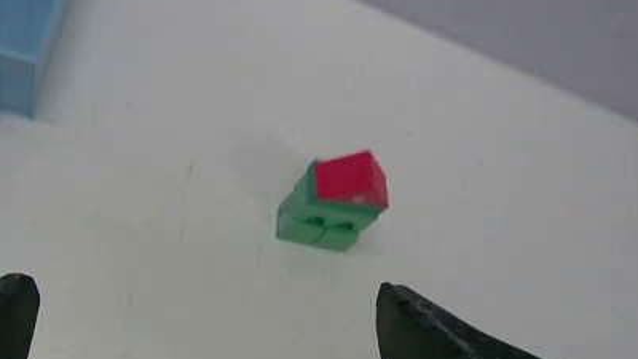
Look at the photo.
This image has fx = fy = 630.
Query: Along the tool's pointing axis, how far past the tip is the red block at (353, 177)? A rough figure will do.
Result: around 217 millimeters
Query: which way to nudge the arm for the red block at (353, 177), left or right
Result: right
Query: Figure out the distance from the fingertips to the light blue box at (21, 32). A rough figure will do.
Result: around 419 millimeters
